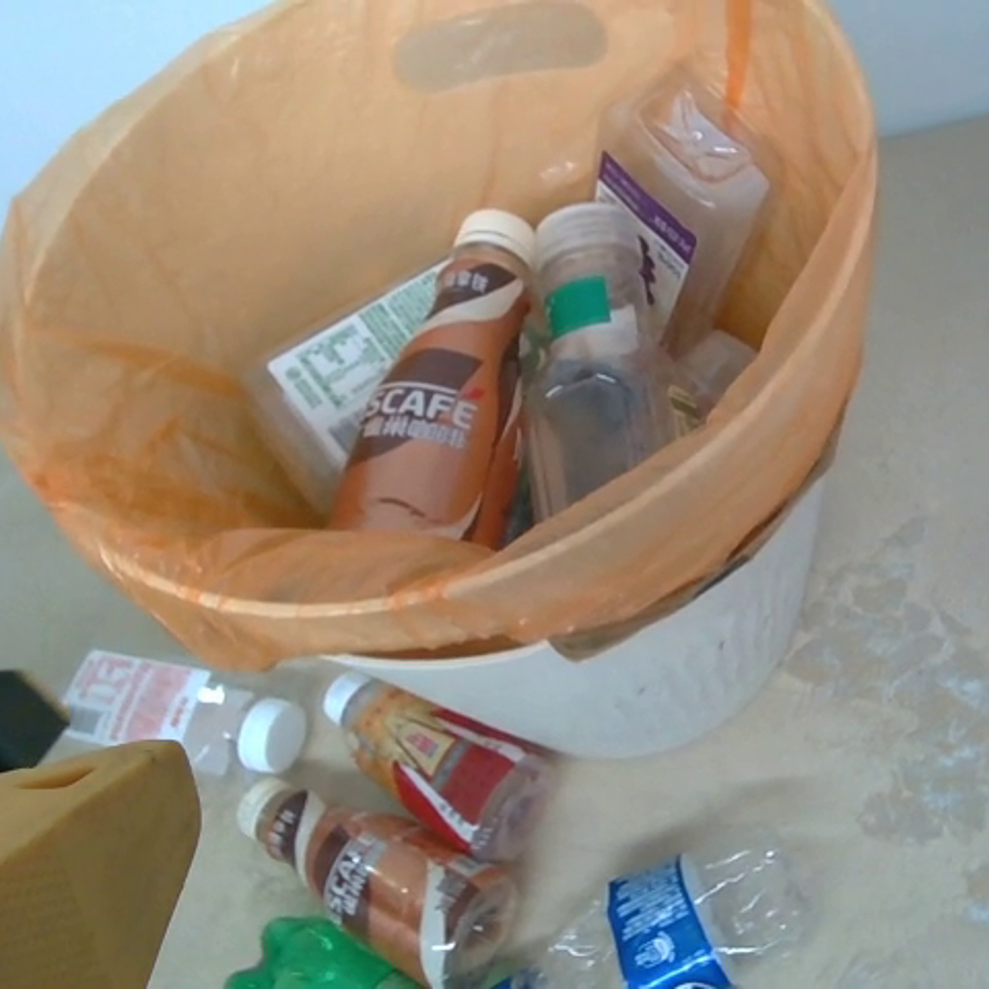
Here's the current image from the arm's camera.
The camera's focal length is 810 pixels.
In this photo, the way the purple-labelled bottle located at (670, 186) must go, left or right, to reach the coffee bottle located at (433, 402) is left.
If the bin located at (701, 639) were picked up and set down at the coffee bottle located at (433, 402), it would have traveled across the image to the left.
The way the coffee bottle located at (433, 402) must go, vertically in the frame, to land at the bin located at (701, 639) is down.
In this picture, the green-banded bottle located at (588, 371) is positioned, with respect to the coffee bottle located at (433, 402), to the right.
